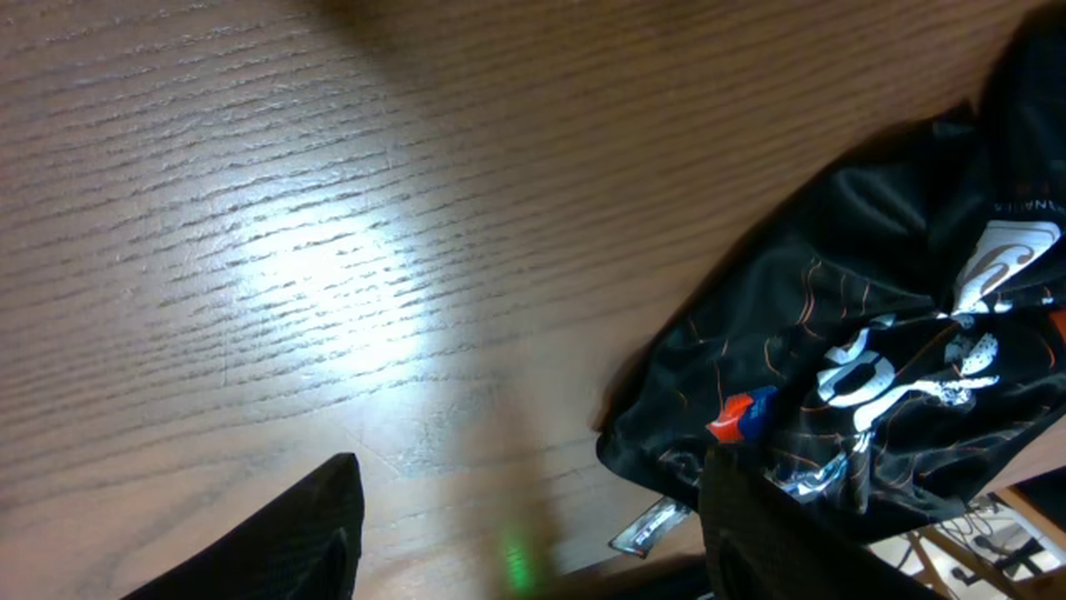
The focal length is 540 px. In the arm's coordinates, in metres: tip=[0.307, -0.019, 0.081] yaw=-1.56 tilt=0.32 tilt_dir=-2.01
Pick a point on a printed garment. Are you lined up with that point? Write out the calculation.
Printed garment: pixel (860, 359)
Spot straight below the gripper: (445, 252)
Gap right in the image ≈ 0.175 m
Gap up in the image ≈ -0.069 m
Image right, in the arm's axes = (cos(yaw), sin(yaw)) = (cos(-1.56), sin(-1.56)) = (0.011, -1.000)
Image up, in the arm's axes = (-sin(yaw), cos(yaw)) = (1.000, 0.011)
Move = gap right × image right + gap up × image up = 0.175 × (0.011, -1.000) + (-0.069) × (1.000, 0.011) = (-0.067, -0.176) m
Goal = tip + move = (0.307, -0.019) + (-0.067, -0.176) = (0.240, -0.195) m
Distance to move = √((-0.067)² + (-0.176)²) = 0.188 m
Lined up (within 0.02 m)? 0.188 ≥ 0.02, so no
